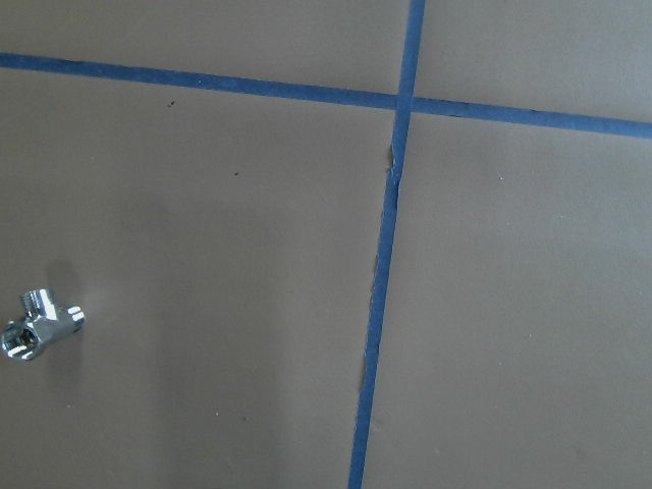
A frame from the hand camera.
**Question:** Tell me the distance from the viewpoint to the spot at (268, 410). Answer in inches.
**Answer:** 14in

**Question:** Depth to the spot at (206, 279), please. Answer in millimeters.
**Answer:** 336mm

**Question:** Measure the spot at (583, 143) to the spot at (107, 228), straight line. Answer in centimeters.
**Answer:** 34cm

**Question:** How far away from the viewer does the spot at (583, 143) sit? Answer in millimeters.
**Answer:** 322mm

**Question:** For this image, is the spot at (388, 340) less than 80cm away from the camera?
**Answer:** yes

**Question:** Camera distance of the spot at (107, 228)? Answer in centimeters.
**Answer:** 33cm

